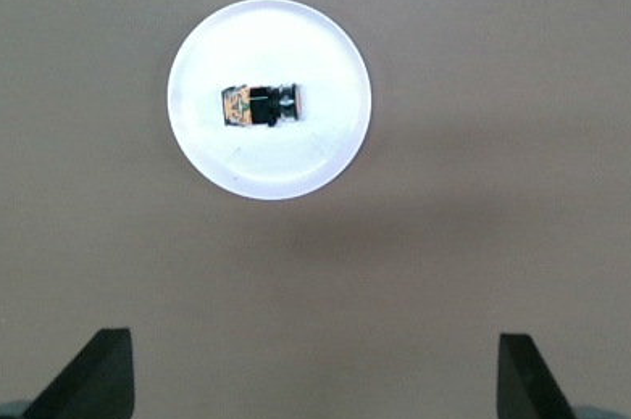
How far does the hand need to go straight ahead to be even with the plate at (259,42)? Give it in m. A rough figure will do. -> 0.43 meters
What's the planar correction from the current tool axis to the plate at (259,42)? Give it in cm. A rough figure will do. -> left 8 centimeters, up 8 centimeters
